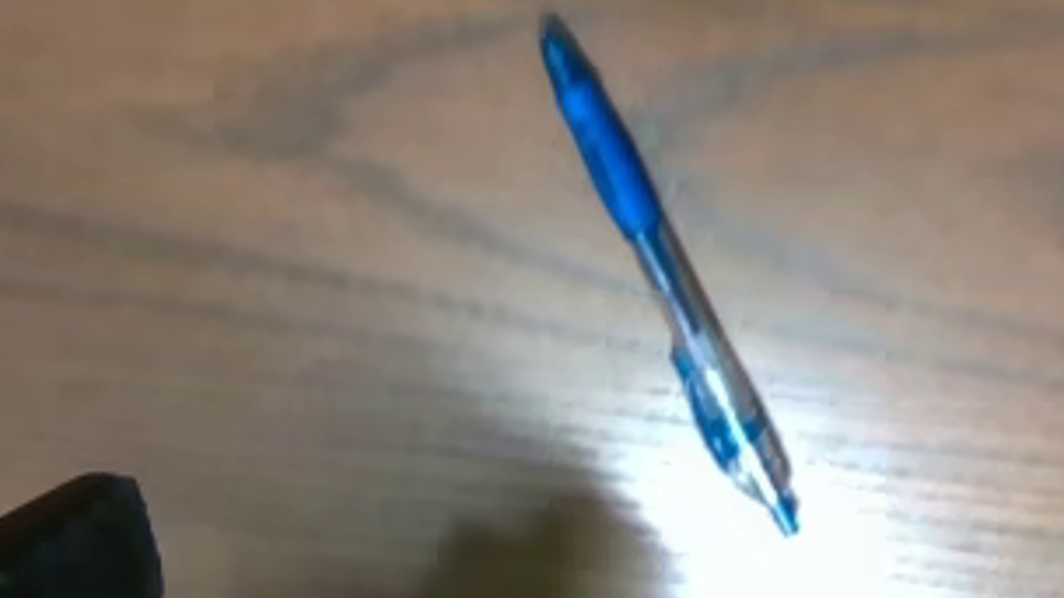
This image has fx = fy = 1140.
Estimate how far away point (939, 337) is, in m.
0.293
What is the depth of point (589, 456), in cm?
30.2
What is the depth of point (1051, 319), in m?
0.291
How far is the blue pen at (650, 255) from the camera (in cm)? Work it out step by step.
True size ≈ 14.4 cm
Opposite edges: (539, 31), (789, 532)
Size in the image = √((789 − 539)² + (532 − 31)²) = 560 px
Depth = focal length × true size ÷ size in the image = 1140 × 14.4 ÷ 560 = 29.3 cm
